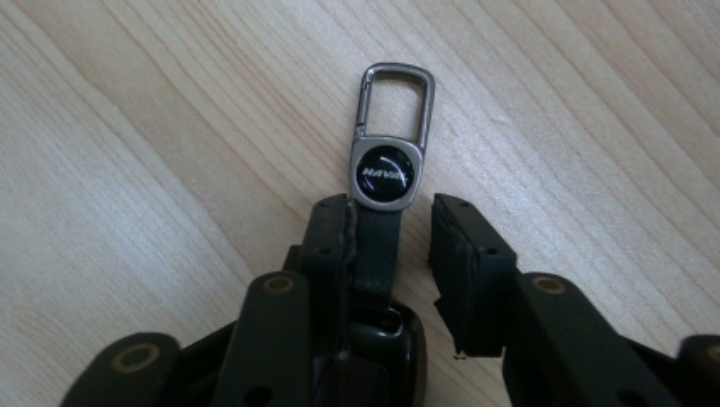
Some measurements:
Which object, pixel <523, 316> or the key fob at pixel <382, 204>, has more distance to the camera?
The key fob at pixel <382, 204>
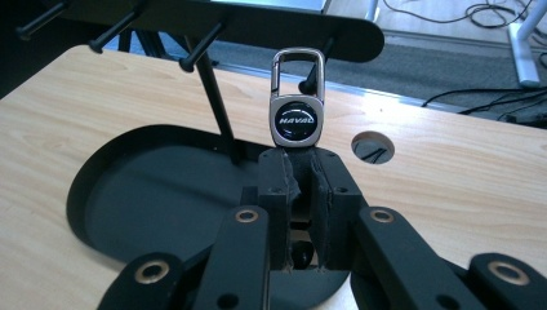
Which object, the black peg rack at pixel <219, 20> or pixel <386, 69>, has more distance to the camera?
Pixel <386, 69>
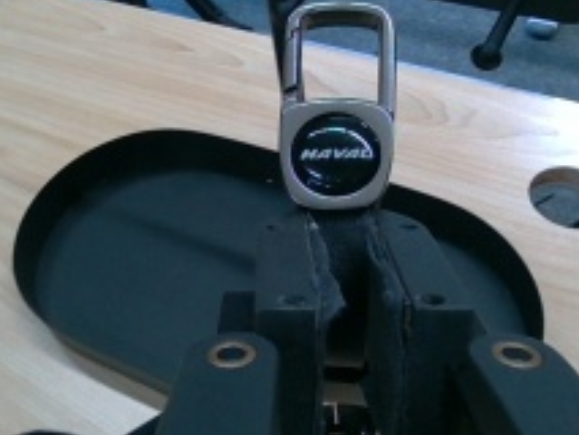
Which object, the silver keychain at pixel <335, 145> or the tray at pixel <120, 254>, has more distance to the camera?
The tray
